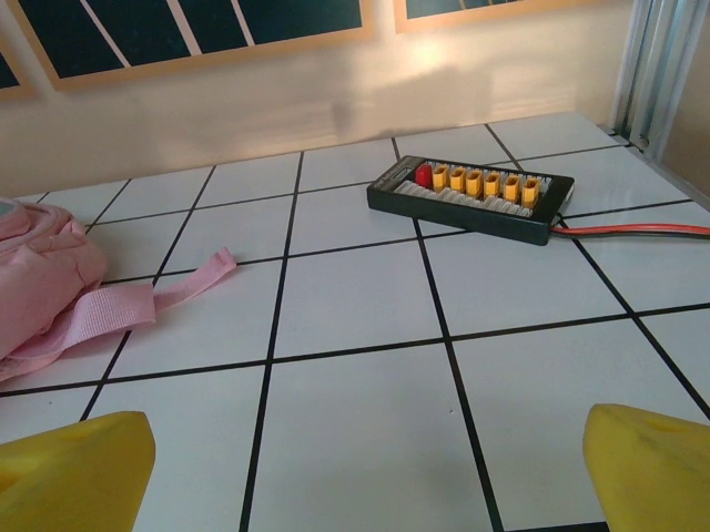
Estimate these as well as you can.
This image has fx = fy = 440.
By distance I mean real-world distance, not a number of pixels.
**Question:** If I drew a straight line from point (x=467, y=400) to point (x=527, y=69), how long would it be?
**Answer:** I'd say 371 mm.

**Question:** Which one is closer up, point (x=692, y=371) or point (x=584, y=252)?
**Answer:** Point (x=692, y=371) is nearer the lens.

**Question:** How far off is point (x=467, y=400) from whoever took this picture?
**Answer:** The camera is 209 mm from point (x=467, y=400).

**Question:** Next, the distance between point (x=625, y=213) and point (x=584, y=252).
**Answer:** Around 58 mm, point to point.

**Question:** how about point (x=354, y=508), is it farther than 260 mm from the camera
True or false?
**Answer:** false

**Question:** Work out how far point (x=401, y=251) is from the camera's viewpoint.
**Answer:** Looks like 311 mm.

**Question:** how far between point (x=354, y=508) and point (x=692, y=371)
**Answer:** Somewhere around 168 mm.

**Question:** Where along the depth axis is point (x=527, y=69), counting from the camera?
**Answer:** 438 mm or so.

